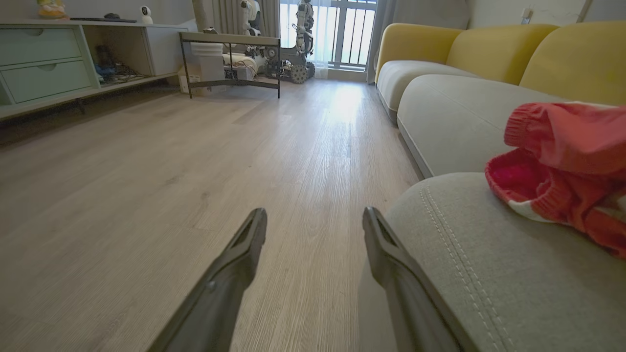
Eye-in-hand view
Q: If you stretched a string from the grey seat at <464, 253> straight to the green cabinet at <43, 74>, how long would it be? I need it in millimeters.
A: 1750
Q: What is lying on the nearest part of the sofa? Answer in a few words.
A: A crumpled red garment
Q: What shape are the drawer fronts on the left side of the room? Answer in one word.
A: Rectangular
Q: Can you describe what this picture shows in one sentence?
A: A living room with a wooden floor is seen past two dark gripper fingers, with a sofa holding a red garment on the right, a low cabinet on the left, and a small table and wheeled machinery near a bright window.
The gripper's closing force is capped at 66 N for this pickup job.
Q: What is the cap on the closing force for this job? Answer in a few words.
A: 66 N
Q: What's the z-distance of the grey seat at <464, 253> from the camera? I need it in millimeters.
A: 194
